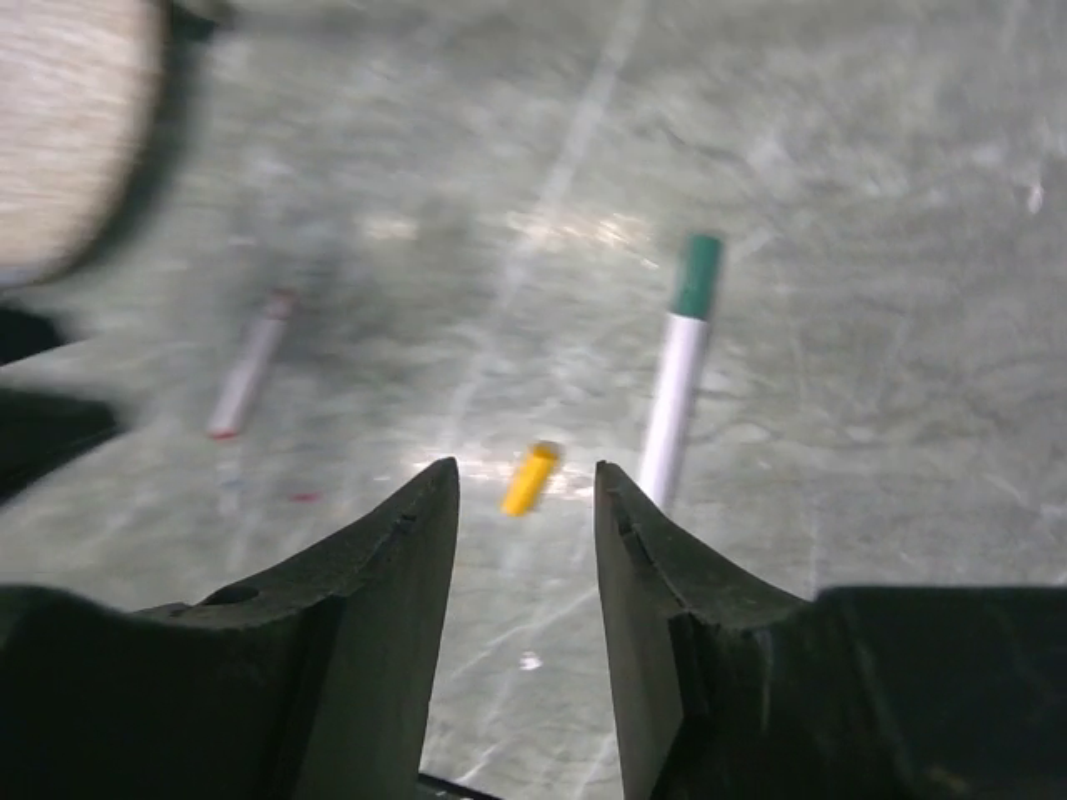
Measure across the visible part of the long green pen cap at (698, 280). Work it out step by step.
Actual size ≈ 3.1 cm
Endpoints: (689, 318), (710, 237)
Size in the image = √((710 - 689)² + (318 - 237)²) = 84 px
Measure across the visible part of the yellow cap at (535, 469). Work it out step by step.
Actual size ≈ 3.4 cm
Endpoints: (511, 514), (549, 444)
Size in the image = √((549 - 511)² + (514 - 444)²) = 80 px
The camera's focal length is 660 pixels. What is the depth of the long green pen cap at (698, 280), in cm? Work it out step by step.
Depth = focal length · actual size / size in the image = 660 · 3.1 / 84 = 24.4 cm
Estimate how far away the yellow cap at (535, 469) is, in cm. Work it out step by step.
Depth = focal length · actual size / size in the image = 660 · 3.4 / 80 = 28.1 cm
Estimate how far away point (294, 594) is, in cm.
7.5
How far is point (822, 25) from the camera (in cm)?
22.9
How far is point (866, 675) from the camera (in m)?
0.032
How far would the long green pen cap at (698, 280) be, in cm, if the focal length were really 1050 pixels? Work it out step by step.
Depth = focal length · actual size / size in the image = 1050 · 3.1 / 84 = 38.8 cm
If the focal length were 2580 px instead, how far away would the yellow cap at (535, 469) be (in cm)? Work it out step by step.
Depth = focal length · actual size / size in the image = 2580 · 3.4 / 80 = 109.7 cm
